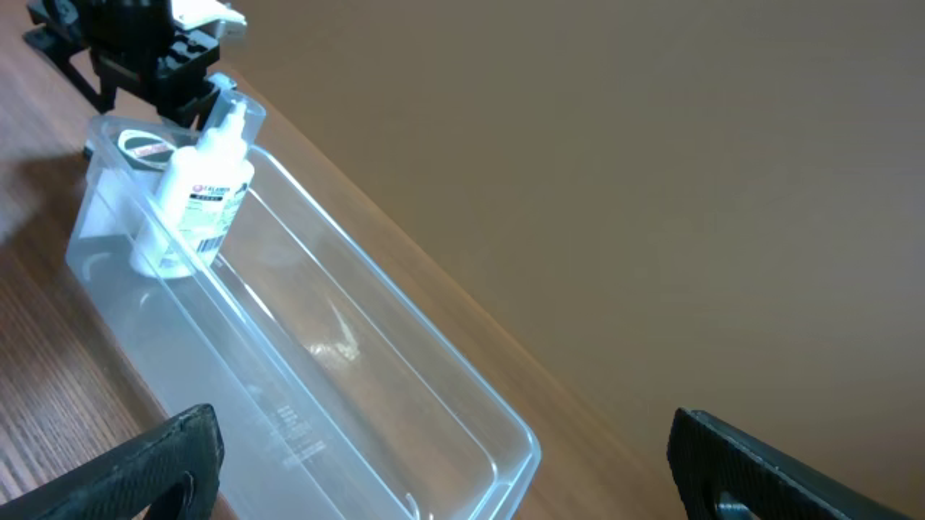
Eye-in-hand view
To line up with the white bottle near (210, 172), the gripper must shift left.
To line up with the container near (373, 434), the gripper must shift left.
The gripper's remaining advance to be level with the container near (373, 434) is 19.1 centimetres.
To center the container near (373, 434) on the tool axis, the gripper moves 6.4 centimetres left and 19.3 centimetres down.
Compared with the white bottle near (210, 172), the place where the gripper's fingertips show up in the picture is lower.
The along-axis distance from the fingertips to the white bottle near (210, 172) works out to 22.6 centimetres.
